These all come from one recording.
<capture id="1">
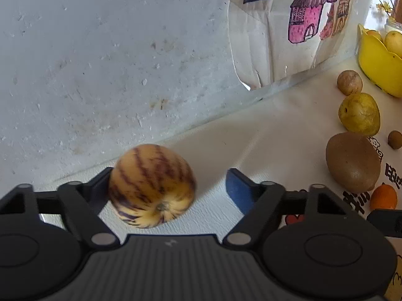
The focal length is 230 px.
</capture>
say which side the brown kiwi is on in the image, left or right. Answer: right
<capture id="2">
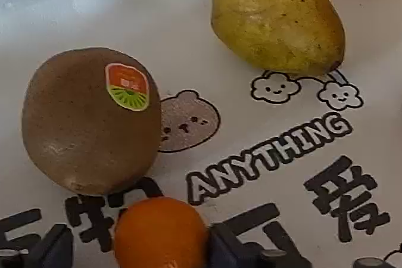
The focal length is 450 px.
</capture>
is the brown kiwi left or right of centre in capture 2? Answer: left
